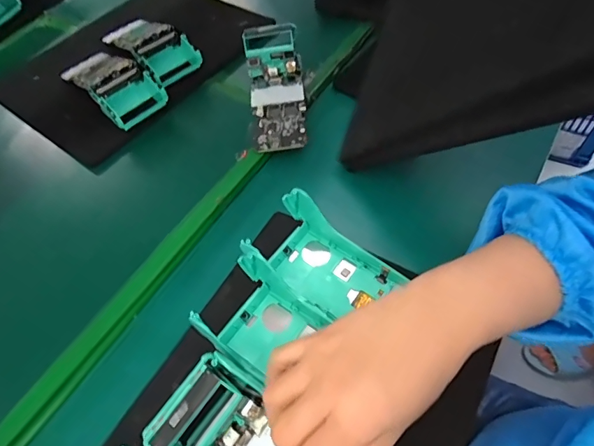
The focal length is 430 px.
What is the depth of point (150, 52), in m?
0.563
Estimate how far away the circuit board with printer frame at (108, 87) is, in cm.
54.7
